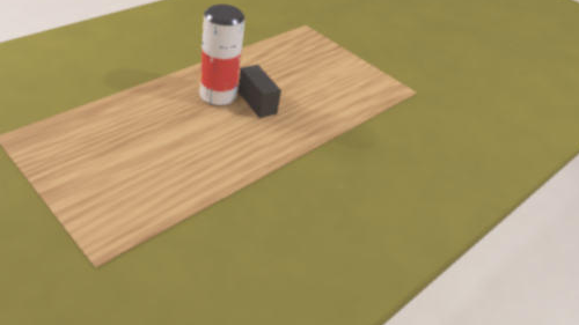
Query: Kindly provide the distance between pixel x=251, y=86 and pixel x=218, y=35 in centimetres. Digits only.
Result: 9.5
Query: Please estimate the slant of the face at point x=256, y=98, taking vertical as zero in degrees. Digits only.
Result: 0
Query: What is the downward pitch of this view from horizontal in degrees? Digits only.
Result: 42
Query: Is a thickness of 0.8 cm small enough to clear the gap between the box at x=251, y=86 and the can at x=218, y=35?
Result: nope
